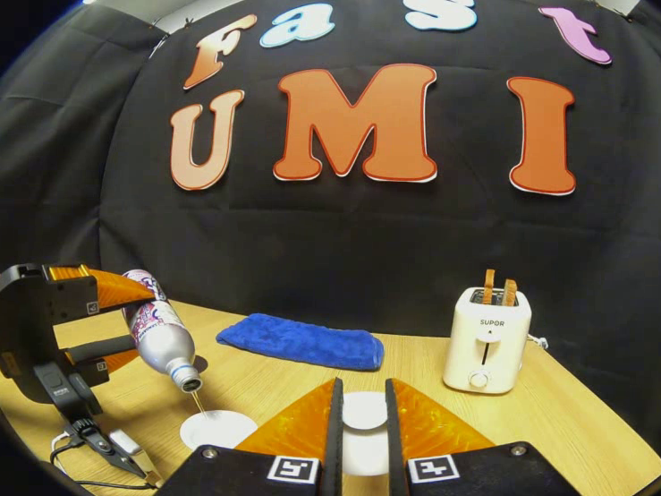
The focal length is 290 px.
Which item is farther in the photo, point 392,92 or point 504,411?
point 392,92

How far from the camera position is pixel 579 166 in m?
0.380

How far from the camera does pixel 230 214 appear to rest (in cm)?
73.6

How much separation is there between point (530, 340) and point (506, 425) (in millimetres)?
328

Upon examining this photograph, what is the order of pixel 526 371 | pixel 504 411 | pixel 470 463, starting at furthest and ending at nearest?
pixel 526 371
pixel 504 411
pixel 470 463

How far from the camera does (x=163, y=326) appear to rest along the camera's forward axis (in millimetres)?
214

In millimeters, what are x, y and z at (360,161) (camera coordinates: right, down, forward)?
(61, -212, 592)

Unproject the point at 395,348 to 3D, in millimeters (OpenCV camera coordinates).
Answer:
(136, 245, 568)

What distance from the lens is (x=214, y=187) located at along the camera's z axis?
750 mm

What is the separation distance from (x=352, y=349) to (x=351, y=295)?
15.3 cm

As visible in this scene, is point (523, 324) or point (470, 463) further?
point (523, 324)

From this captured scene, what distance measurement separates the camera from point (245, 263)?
2.410 ft

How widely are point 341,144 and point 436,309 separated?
466mm

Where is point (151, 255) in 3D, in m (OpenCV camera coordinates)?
(-0.632, 0.024, 0.866)

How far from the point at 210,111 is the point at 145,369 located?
81.2 centimetres

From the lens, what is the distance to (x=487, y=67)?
432 millimetres

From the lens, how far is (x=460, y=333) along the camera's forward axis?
1.226ft

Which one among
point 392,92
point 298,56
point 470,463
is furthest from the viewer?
point 298,56

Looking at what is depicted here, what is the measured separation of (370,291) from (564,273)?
43.4cm

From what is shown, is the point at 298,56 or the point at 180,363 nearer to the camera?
the point at 180,363

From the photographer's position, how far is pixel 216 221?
2.477 feet

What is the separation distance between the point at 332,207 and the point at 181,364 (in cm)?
49.9

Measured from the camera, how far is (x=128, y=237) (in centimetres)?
89.9
